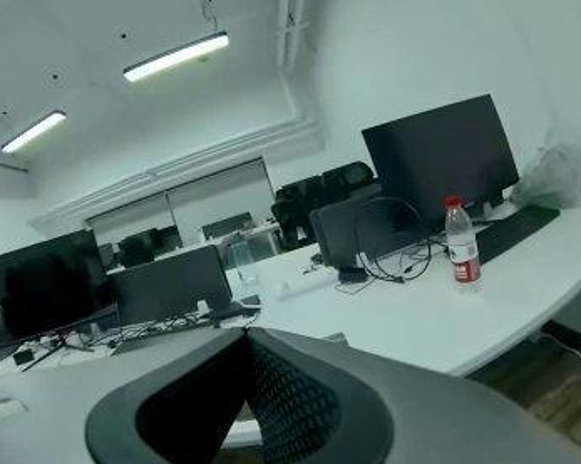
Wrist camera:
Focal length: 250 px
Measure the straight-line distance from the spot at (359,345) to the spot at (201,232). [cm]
363.8

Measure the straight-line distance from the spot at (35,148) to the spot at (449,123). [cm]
575.3

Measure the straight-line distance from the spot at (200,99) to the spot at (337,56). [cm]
222.3

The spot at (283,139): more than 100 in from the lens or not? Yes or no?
Yes

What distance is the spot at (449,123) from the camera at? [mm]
797

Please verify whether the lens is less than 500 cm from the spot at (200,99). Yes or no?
Yes

